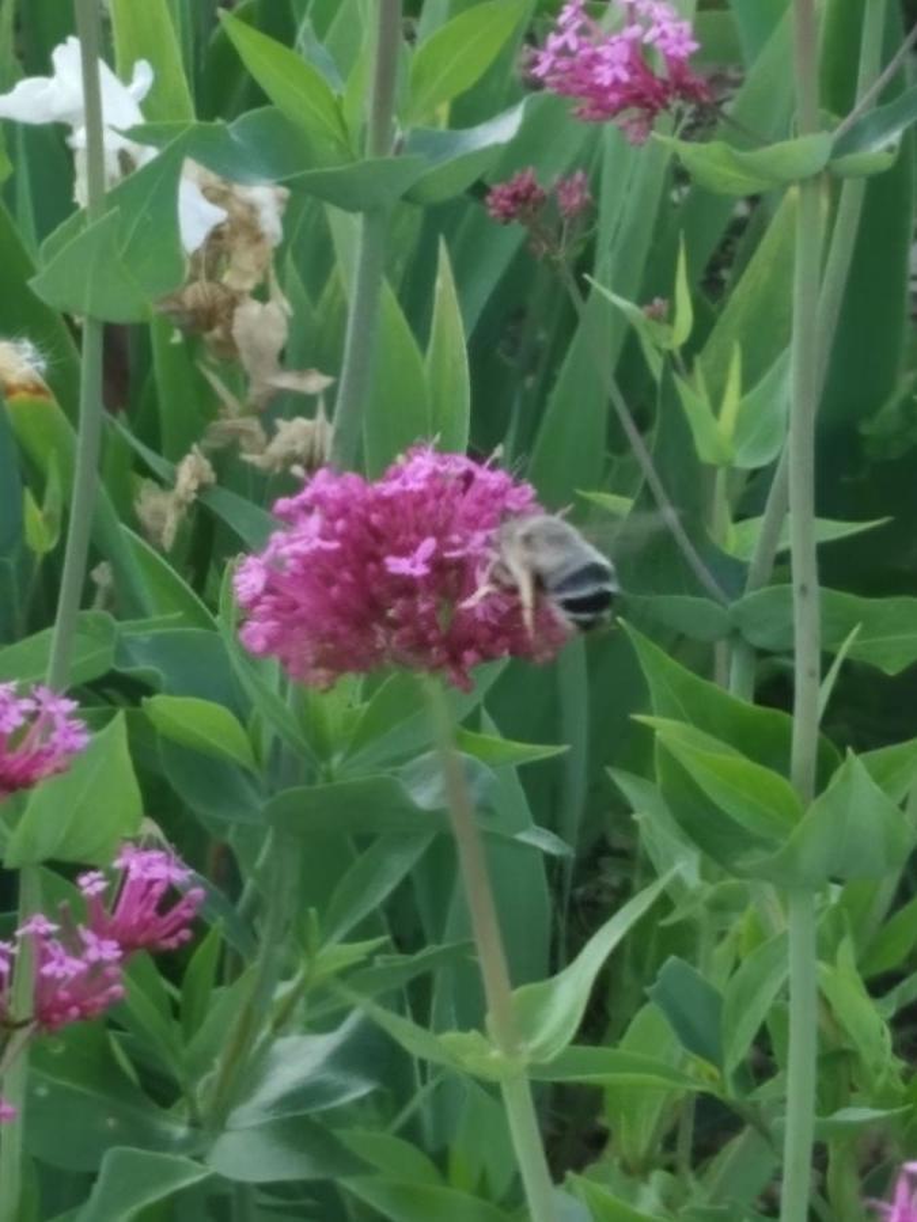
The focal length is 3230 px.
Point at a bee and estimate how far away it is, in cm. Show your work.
Pixel: (552, 570)
Opposite edges: (497, 539), (612, 603)
Span in the image = sqrt((612 - 497)**2 + (603 - 539)**2) = 132 px
True span ~ 1.6 cm
Depth = focal length * true span / span in the image = 3230 * 1.6 / 132 = 39.2 cm
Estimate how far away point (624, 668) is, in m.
0.56
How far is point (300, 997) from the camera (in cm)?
44.4
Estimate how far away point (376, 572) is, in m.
0.35
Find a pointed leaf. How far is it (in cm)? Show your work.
Pixel: (573, 983)
Opposite edges: (525, 1050), (659, 879)
Span in the image = sqrt((659 - 525)**2 + (1050 - 879)**2) = 217 px
True span ~ 2.5 cm
Depth = focal length * true span / span in the image = 3230 * 2.5 / 217 = 37.2 cm
